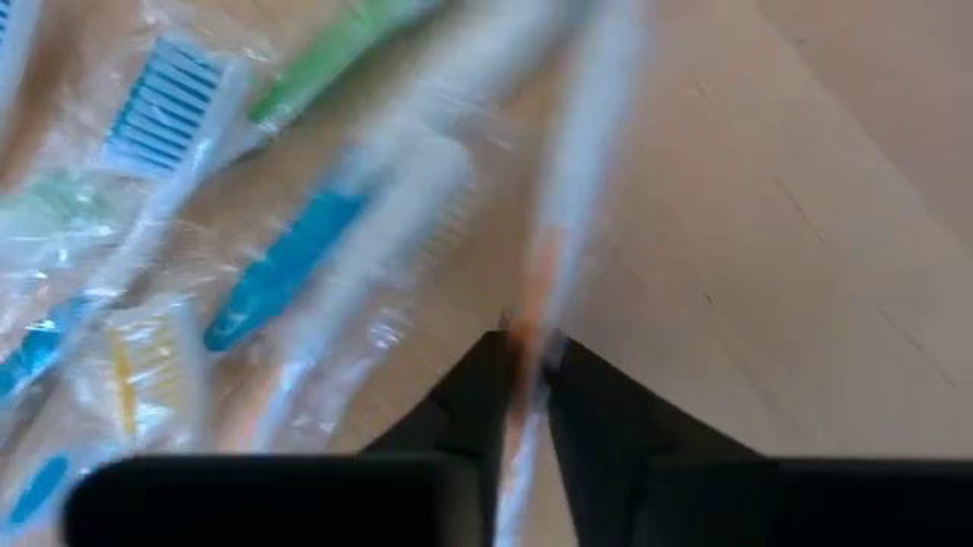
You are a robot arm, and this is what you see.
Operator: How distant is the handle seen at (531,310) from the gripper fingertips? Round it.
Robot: Distance is 2 cm.
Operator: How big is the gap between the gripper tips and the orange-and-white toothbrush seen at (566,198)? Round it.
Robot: 4 cm, roughly.
